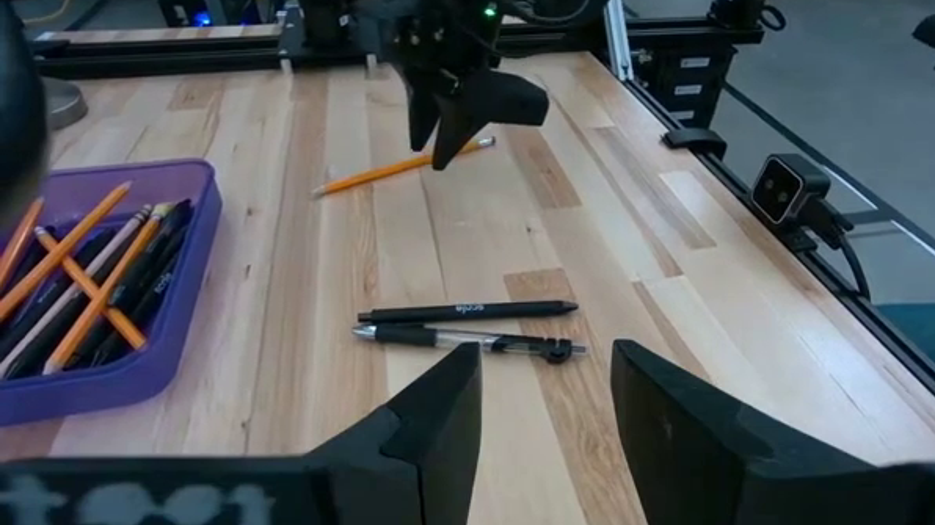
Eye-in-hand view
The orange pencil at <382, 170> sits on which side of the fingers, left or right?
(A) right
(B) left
(B) left
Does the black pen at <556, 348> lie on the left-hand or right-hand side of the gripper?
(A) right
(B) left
(A) right
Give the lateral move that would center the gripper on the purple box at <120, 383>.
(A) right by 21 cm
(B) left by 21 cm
(B) left by 21 cm
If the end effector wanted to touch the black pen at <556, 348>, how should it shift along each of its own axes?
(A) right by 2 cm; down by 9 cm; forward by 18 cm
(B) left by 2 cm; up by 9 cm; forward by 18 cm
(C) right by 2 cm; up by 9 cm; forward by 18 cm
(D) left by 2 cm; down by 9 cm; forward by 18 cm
(A) right by 2 cm; down by 9 cm; forward by 18 cm
